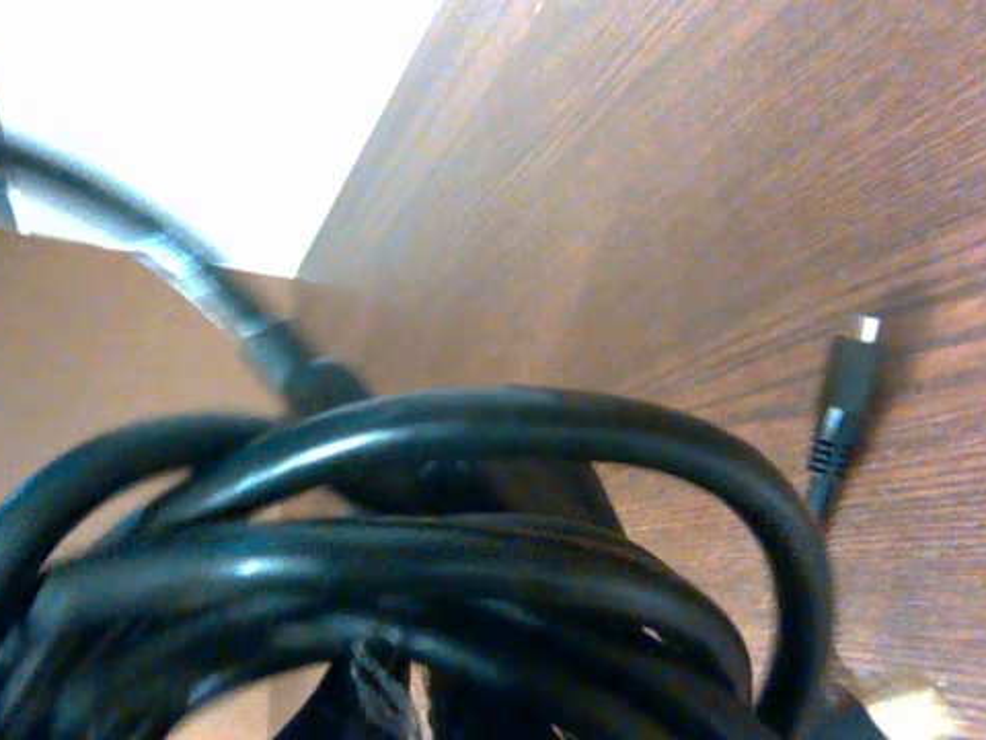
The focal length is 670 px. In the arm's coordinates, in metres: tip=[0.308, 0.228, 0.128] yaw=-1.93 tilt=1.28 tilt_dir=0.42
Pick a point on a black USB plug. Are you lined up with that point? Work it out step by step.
Black USB plug: at (853, 352)
Where the gripper would land, going straight down: (424, 612)
Error right in the picture ≈ -0.022 m (measured in the arm's xy plane; from this camera angle, the point appears right of the landing spot)
Error up in the picture ≈ 0.068 m
Picture right, in the arm's axes = (cos(yaw), sin(yaw)) = (cos(-1.93), sin(-1.93)) = (-0.352, -0.936)
Picture up, in the arm's axes = (-sin(yaw), cos(yaw)) = (0.936, -0.352)
Move = error right · picture right + error up · picture up = -0.022 · (-0.352, -0.936) + 0.068 · (0.936, -0.352) = (0.071, -0.003) m
Goal = tip + move = (0.308, 0.228) + (0.071, -0.003) = (0.379, 0.225) m
Distance to move = √(0.071² + (-0.003)²) = 0.071 m
Lined up (within 0.02 m)? 0.071 ≥ 0.02, so no
